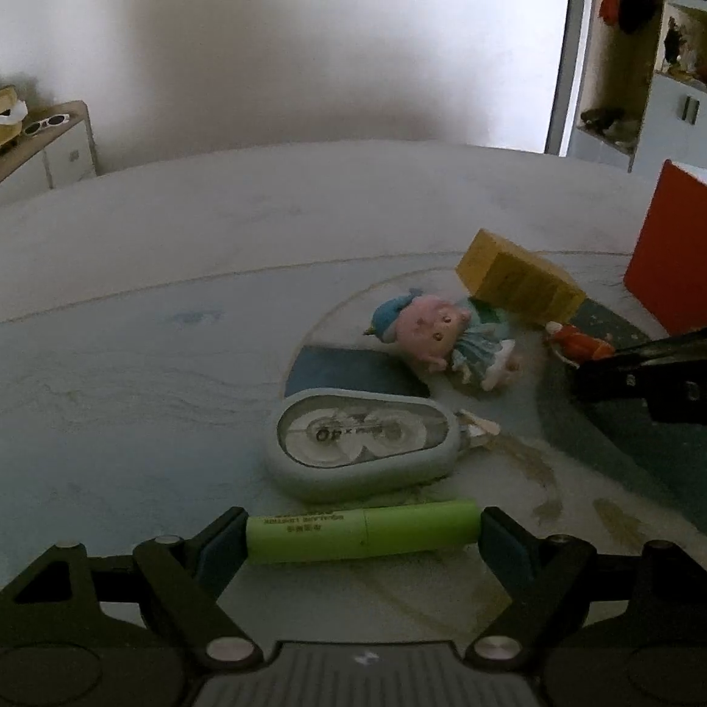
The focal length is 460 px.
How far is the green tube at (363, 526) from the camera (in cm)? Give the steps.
Real span: about 1.6 cm
Endpoints: (362, 508), (367, 559)
Span in the image = sqrt((367 - 362)^2 + (559 - 508)^2) = 51 px
Distance from the camera = focal length * real span / span in the image = 460 * 1.6 / 51 = 14.4 cm
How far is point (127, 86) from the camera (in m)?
0.754
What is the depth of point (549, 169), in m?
0.470
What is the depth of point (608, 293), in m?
0.285
